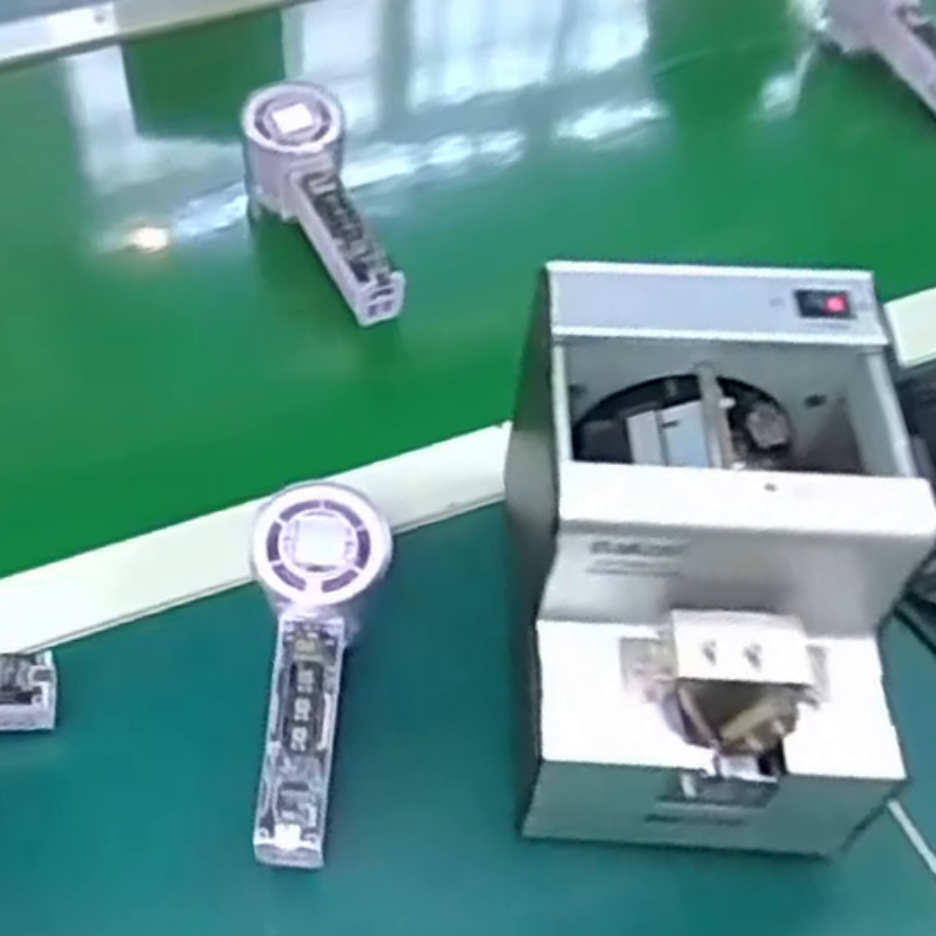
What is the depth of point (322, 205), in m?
0.659
